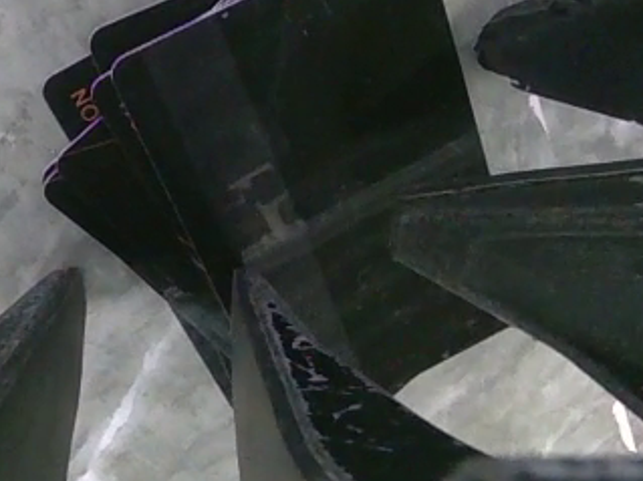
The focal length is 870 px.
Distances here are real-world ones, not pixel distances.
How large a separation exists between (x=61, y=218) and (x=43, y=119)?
0.70 inches

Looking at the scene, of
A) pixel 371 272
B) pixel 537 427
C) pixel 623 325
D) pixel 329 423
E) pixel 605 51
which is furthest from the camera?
pixel 537 427

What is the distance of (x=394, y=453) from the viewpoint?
78 millimetres

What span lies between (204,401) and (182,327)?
1.9 centimetres

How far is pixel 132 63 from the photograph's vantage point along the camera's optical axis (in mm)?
130

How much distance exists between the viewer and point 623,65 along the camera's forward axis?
14.3 cm

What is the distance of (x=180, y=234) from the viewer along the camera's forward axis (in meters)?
0.149

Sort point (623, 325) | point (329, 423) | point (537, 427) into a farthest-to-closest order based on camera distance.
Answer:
point (537, 427) → point (623, 325) → point (329, 423)

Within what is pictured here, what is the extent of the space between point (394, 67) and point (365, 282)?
4.2 cm

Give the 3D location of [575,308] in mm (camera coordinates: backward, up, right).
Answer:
(-122, -9, 33)

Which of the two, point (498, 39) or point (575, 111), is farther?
point (575, 111)

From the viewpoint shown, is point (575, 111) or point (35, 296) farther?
point (575, 111)

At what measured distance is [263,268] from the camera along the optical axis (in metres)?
0.158

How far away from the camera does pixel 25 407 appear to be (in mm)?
85

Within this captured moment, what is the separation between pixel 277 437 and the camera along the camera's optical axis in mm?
83

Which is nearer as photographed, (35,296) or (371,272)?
(35,296)

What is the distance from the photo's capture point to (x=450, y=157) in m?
0.161

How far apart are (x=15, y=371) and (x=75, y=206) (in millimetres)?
50

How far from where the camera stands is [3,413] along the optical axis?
84 millimetres

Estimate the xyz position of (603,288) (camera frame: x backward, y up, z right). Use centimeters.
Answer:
(-11.6, -0.6, 3.5)

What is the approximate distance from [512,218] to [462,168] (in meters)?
0.050

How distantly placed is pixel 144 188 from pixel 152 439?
5.6cm

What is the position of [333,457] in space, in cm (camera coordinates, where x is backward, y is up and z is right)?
(-7.6, -1.8, 0.1)
